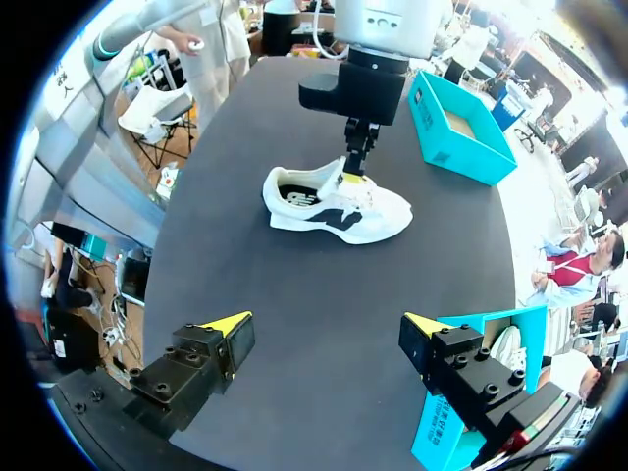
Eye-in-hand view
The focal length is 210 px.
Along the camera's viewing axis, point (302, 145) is 47.4 cm out.
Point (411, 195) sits 46.3 cm from the camera.
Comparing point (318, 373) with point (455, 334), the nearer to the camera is point (455, 334).
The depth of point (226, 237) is 38.4 cm.
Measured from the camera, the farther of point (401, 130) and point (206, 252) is point (401, 130).
